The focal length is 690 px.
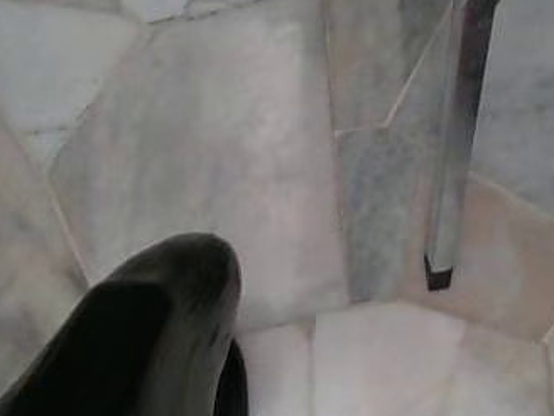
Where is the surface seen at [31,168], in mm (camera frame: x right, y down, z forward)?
(-229, -37, 668)

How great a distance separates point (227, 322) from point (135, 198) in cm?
57.9

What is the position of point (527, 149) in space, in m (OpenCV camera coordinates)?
(0.244, -0.057, 0.645)

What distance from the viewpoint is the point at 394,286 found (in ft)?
2.124

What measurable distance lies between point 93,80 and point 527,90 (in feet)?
1.363

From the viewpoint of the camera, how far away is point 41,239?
667mm

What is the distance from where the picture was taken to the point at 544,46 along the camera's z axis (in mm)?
647

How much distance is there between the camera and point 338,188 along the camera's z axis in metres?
0.651

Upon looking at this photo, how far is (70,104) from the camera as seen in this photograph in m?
0.667

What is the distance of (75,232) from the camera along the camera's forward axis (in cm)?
66.6

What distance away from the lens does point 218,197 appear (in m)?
0.658

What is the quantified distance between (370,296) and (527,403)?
18.8 cm

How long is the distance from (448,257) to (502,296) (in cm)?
7.6

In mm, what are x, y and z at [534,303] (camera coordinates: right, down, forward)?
(252, 93, 643)

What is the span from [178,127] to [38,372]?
59.8cm

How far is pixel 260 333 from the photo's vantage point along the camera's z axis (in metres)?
0.653

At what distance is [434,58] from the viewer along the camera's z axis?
647 mm

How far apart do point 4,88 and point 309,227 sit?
0.315 metres
